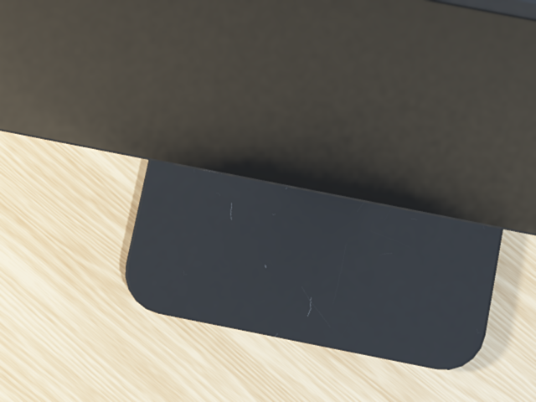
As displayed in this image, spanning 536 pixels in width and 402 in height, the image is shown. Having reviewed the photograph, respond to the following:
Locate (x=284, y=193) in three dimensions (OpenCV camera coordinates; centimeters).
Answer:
(1.0, -0.5, 56.3)

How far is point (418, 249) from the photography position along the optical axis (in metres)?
0.558

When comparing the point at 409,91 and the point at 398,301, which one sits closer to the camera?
the point at 409,91

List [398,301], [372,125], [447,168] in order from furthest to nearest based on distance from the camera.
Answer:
[398,301] → [447,168] → [372,125]

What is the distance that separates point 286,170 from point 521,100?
0.202 metres

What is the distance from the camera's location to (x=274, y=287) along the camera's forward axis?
55.6 centimetres

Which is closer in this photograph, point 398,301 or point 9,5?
point 9,5

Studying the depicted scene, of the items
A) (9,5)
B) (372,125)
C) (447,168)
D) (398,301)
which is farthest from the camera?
(398,301)

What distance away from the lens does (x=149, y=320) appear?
56.3cm

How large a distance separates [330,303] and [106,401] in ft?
0.482

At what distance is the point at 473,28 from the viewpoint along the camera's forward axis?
0.200m

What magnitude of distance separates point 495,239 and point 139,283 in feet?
0.708

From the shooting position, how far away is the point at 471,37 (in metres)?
0.206

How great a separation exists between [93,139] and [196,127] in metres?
0.104

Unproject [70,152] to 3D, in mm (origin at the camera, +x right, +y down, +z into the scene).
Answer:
(-123, -30, 577)

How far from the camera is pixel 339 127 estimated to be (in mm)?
324

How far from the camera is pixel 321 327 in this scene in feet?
1.813

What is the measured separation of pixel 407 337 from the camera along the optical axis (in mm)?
552

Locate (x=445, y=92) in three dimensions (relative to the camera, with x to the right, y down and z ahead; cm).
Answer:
(4.9, -3.0, 25.4)

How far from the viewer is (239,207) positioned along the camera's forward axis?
0.562 m

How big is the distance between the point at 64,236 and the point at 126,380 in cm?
9.6

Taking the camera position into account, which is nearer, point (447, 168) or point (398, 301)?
point (447, 168)

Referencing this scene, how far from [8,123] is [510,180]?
25.1 cm
